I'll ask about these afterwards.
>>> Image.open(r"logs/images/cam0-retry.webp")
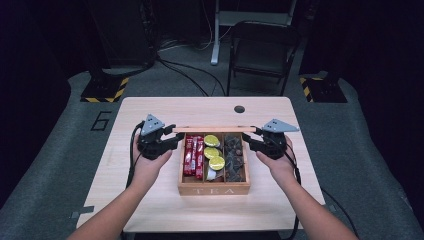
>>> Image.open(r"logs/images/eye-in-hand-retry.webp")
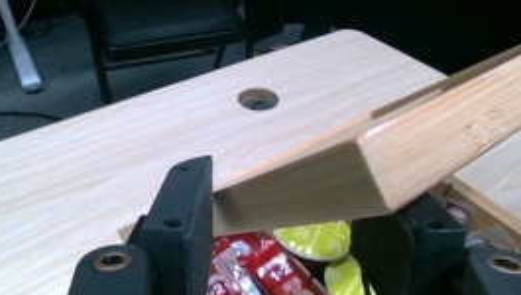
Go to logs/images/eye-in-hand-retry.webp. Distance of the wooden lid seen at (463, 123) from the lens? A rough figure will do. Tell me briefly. Looks like 8 centimetres.
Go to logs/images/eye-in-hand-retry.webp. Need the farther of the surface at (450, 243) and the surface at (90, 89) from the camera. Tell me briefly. The surface at (90, 89) is more distant.
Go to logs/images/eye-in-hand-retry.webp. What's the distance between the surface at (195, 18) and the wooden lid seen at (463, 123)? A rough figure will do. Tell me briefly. I get 118 centimetres.
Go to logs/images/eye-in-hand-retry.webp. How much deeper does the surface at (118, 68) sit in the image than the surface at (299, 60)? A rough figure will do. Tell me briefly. About 106 centimetres.
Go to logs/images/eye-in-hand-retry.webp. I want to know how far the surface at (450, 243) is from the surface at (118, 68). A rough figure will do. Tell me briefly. approx 173 centimetres
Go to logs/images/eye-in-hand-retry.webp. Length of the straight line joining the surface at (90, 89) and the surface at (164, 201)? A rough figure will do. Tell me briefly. Around 173 centimetres.
